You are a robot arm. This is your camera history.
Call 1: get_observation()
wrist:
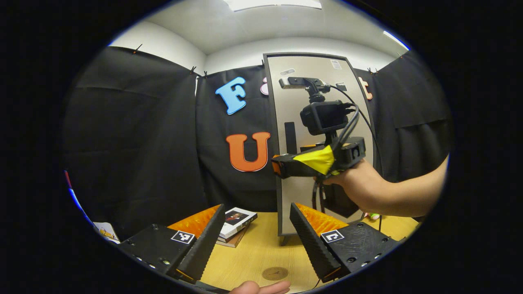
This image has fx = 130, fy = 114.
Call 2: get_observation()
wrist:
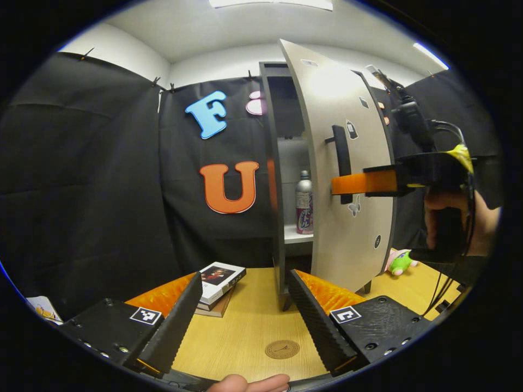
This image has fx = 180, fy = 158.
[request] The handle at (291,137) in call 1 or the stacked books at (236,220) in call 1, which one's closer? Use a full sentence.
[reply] Between the stacked books at (236,220) in call 1 and the handle at (291,137) in call 1, the one that comes first in depth is the handle.
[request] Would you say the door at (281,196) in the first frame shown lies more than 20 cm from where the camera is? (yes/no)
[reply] Yes
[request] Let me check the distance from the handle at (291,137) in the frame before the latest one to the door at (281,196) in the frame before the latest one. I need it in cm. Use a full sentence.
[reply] The handle at (291,137) in the frame before the latest one and the door at (281,196) in the frame before the latest one are 21.5 cm apart.
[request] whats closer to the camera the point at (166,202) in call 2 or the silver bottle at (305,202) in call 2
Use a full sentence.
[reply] The point at (166,202) in call 2 and the silver bottle at (305,202) in call 2 differ in depth, and the closer of them is the silver bottle at (305,202) in call 2.
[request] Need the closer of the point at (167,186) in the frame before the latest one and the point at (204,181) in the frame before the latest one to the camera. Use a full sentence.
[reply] Out of the point at (167,186) in the frame before the latest one and the point at (204,181) in the frame before the latest one, closest to the camera is the point at (167,186) in the frame before the latest one.
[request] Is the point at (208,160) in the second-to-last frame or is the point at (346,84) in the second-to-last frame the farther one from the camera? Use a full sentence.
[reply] Comparing the point at (208,160) in the second-to-last frame with the point at (346,84) in the second-to-last frame, the object at greater depth is the point at (208,160) in the second-to-last frame.
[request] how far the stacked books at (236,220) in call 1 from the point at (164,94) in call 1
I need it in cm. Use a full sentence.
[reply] Going straight from the stacked books at (236,220) in call 1 to the point at (164,94) in call 1 covers 96.3 cm.
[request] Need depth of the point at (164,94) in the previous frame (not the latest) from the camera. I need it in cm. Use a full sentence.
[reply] The depth of the point at (164,94) in the previous frame (not the latest) is 62.0 cm.
